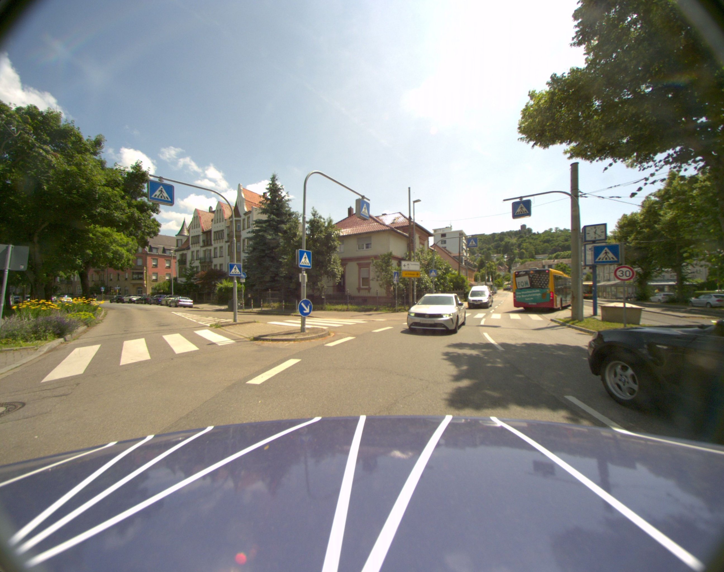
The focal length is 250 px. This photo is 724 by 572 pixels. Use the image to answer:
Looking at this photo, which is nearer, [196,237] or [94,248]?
[94,248]

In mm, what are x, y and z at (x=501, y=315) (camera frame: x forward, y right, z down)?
(17451, 9494, 1841)

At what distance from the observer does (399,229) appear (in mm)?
28620

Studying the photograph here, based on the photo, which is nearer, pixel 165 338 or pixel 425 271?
pixel 165 338

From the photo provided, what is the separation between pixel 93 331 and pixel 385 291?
19.3m

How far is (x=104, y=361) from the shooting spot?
6471 millimetres

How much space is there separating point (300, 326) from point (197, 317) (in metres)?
10.6

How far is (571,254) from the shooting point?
12.4m

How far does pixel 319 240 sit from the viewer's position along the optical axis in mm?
22233

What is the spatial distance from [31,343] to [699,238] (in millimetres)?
19596

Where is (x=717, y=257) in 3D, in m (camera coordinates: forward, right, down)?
(6.44, 8.95, -0.80)

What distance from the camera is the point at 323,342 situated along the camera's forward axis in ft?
26.9

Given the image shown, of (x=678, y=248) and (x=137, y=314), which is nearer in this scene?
(x=137, y=314)

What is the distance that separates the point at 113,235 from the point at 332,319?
59.7 feet

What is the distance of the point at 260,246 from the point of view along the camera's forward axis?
26315 mm

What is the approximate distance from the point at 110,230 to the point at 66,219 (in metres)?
7.28

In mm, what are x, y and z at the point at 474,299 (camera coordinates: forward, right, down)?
(24246, 10590, 1010)

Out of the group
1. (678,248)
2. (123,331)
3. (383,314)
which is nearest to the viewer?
(123,331)

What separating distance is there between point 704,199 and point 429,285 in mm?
17542

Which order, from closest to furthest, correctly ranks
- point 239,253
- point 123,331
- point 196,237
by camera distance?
point 123,331
point 239,253
point 196,237

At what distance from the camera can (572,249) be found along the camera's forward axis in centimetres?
1224

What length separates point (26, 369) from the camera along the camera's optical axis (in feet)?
19.9

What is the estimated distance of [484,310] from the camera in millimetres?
22734
